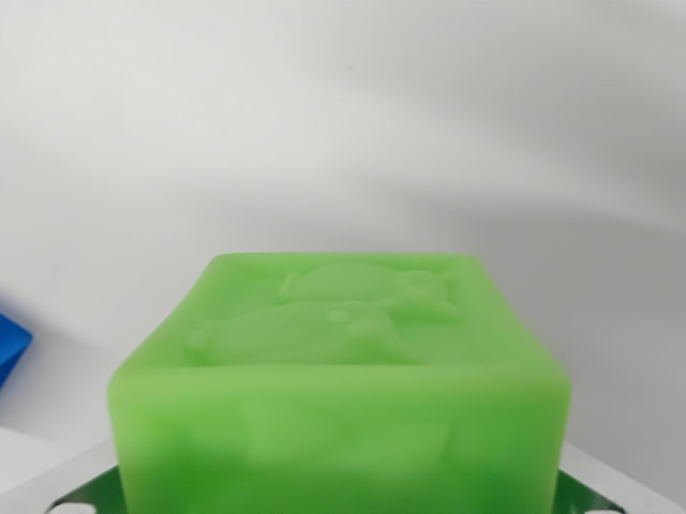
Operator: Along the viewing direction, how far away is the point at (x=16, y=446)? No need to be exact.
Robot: 0.24 metres
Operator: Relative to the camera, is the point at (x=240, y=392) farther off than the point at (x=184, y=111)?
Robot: no
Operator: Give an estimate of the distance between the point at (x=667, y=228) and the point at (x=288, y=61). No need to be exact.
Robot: 0.16 metres
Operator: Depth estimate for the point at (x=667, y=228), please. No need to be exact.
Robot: 0.21 metres
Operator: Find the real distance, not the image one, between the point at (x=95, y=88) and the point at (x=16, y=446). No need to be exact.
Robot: 0.16 metres
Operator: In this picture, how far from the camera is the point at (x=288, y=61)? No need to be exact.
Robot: 0.20 metres
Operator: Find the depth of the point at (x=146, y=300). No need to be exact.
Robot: 0.22 metres
